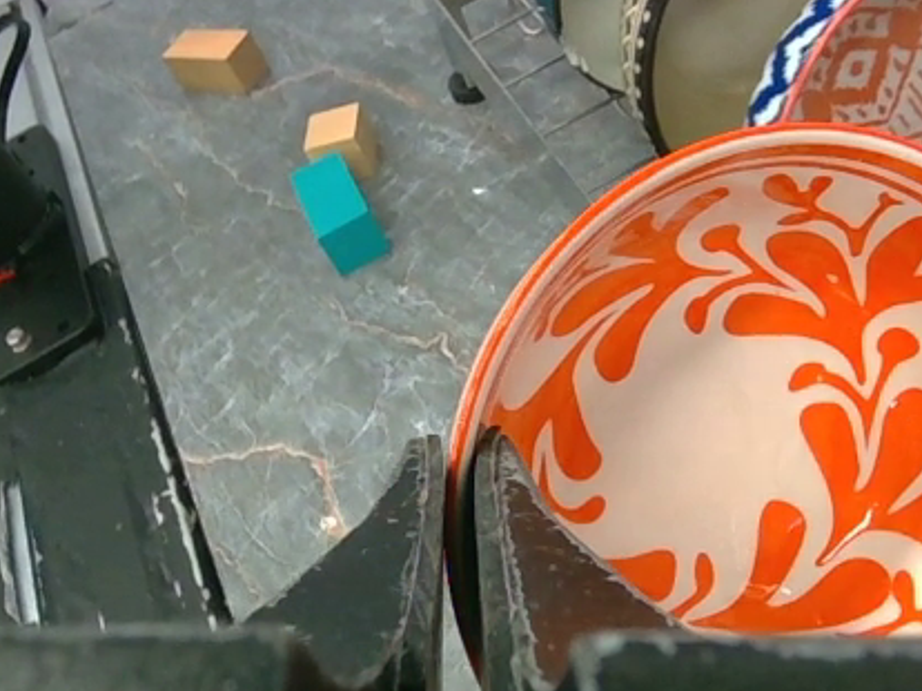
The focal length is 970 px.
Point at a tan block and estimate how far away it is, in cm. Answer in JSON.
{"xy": [212, 56], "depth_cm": 51.5}
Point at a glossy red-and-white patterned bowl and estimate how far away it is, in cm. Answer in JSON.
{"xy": [782, 380], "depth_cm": 16.9}
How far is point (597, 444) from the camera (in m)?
0.16
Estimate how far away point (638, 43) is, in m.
0.26
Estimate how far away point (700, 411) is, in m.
0.17
